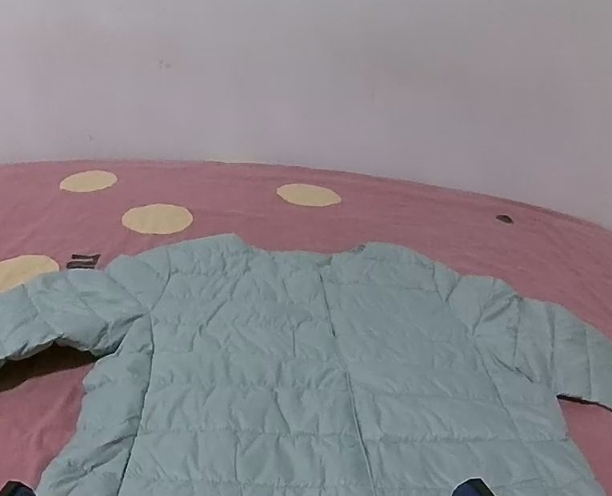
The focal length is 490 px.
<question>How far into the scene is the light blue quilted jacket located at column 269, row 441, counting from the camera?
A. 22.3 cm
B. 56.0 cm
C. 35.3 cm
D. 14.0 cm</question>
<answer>C</answer>
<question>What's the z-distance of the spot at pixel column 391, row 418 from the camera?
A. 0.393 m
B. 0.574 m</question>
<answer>A</answer>
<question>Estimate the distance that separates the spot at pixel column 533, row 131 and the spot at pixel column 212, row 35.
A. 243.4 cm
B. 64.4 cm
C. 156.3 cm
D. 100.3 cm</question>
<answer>B</answer>
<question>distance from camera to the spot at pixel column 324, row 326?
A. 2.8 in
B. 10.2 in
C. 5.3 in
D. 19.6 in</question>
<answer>D</answer>
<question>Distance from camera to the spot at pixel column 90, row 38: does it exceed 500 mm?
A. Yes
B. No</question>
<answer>A</answer>
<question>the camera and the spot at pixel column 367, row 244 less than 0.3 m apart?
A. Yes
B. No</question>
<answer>B</answer>
